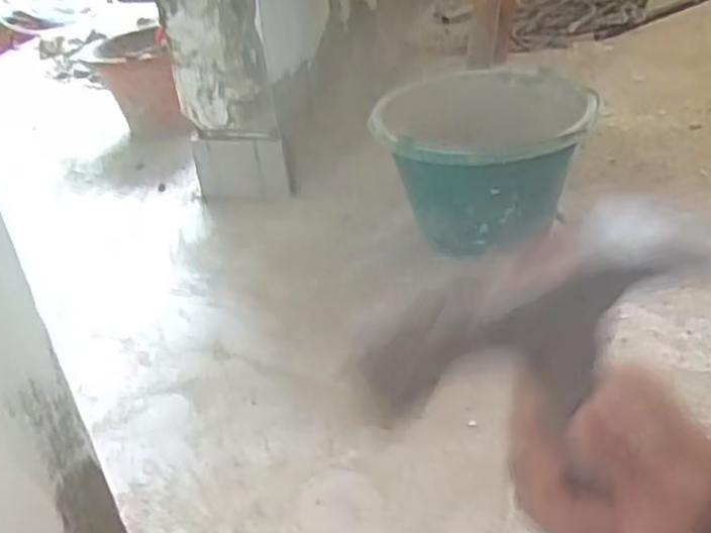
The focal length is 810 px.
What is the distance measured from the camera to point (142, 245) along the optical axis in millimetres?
1093

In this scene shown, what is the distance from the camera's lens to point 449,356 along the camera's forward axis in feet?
0.79

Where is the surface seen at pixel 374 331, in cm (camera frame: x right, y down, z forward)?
(2.2, 7.7, 95.3)

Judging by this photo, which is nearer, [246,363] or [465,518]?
[465,518]

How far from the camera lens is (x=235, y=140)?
1105 millimetres

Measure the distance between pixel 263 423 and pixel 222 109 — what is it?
1.576 feet

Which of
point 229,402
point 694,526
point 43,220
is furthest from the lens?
point 43,220

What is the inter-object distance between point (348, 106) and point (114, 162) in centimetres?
38.3

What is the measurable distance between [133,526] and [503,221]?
0.55 metres

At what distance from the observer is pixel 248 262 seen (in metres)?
1.04

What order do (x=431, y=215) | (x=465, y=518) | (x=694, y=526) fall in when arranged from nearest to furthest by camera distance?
(x=694, y=526) → (x=465, y=518) → (x=431, y=215)

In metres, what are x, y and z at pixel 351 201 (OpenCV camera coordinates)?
(-0.005, -0.094, 1.167)

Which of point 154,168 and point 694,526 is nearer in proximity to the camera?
point 694,526

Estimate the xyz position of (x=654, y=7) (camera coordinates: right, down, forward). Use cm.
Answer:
(66.9, -57.9, 179.0)

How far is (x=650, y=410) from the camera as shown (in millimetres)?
289

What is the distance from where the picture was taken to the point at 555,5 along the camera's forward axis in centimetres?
161.5

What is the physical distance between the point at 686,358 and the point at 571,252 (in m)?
0.26

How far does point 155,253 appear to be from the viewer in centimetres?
106.5

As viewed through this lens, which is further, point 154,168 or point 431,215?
point 154,168

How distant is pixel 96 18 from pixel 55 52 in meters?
0.21

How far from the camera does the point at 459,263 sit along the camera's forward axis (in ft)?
3.39

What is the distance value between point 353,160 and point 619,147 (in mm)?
417

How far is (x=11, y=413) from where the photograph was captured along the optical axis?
29.5cm
